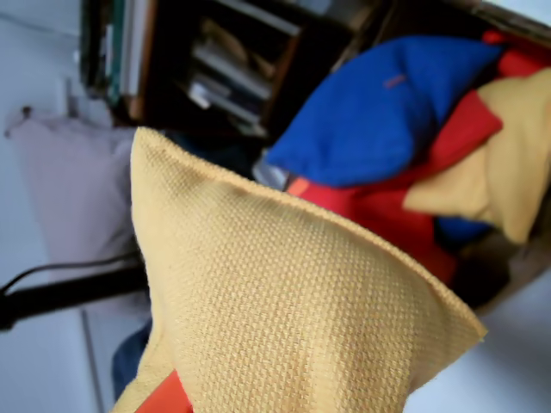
Would point x=521, y=34 be more than 50 mm from the camera in this shot?
Yep
How far back from the lens is point x=46, y=326? Give it in millimeters.
981
Can you tell if point x=7, y=400 is closer to the camera than point x=150, y=15?
Nope
Is point x=309, y=163 out past 74 mm from the camera?
Yep
What's the z-distance of point x=504, y=114 from the camera? Give it in millimeters.
126
Depth estimate for point x=443, y=204, please. Give it in millimeters.
149
What is the true 3D distance from point x=150, y=15 to point x=504, y=114? Give it in millimeters.
508
